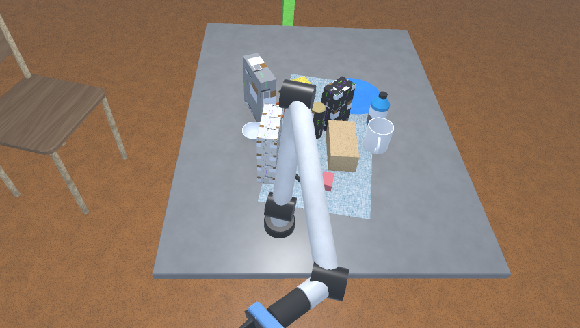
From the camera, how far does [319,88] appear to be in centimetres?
164.7

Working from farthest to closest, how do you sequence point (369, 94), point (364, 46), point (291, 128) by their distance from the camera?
point (364, 46), point (369, 94), point (291, 128)

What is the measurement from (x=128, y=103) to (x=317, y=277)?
2.10 m

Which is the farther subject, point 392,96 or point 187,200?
point 392,96

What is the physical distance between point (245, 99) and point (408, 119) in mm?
637

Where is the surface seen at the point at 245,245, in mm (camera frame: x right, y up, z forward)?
(-127, -233, 1140)

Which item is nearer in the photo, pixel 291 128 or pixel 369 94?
pixel 291 128

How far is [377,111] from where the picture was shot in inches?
56.65

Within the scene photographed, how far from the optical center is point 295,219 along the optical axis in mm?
1170

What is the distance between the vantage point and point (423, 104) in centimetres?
161.6

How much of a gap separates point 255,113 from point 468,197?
0.79 metres

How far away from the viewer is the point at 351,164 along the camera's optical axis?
132.1cm

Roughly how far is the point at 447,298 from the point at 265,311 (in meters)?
1.28

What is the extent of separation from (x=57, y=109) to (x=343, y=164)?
1322 mm

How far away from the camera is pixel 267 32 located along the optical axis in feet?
6.29

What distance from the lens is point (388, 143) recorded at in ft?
4.56

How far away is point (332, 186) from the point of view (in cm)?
130.1

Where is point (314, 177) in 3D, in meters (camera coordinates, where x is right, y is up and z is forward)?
(0.056, -0.030, 0.895)

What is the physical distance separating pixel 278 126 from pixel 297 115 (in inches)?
9.86

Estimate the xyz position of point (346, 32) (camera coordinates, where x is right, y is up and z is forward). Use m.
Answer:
(0.276, 0.644, 1.959)

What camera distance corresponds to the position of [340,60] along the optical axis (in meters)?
1.79

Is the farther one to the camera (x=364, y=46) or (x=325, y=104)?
(x=364, y=46)

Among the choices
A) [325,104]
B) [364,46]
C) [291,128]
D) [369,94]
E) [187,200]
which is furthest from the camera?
[364,46]
